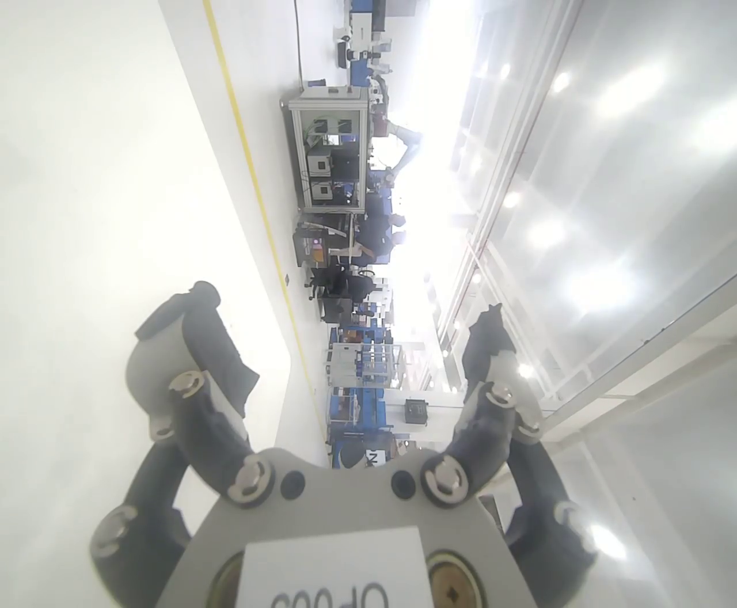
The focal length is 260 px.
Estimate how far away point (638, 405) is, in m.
3.04
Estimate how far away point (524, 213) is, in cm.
495.1
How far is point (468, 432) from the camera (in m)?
0.08
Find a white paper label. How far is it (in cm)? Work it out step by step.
Position in the image: (377, 569)
Opposite edges: (243, 567), (425, 567)
Size in the image = 425 − 243 = 182 px
Physical size ≈ 4.0 cm
Depth = focal length × physical size ÷ size in the image = 260 × 4.0 ÷ 182 = 5.7 cm
